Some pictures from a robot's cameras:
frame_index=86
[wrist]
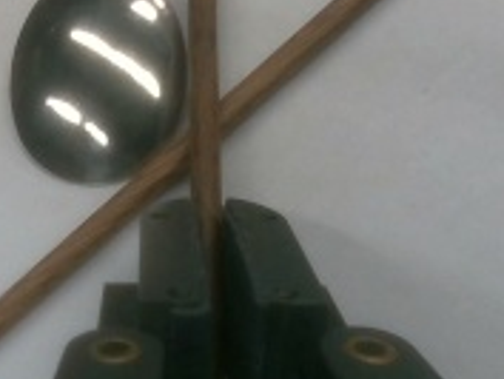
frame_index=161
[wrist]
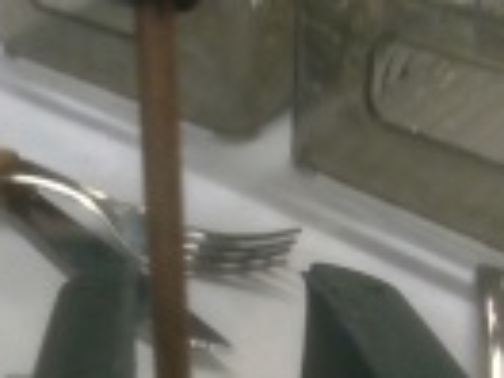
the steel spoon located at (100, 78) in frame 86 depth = 128mm
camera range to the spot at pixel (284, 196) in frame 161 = 303mm
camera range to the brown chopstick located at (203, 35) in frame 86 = 134mm
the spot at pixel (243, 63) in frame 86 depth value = 136mm
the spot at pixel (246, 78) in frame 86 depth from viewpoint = 132mm
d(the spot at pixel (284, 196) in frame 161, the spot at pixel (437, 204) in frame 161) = 54mm
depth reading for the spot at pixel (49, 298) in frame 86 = 112mm
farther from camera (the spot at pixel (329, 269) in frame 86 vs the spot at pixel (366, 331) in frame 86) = the spot at pixel (329, 269) in frame 86
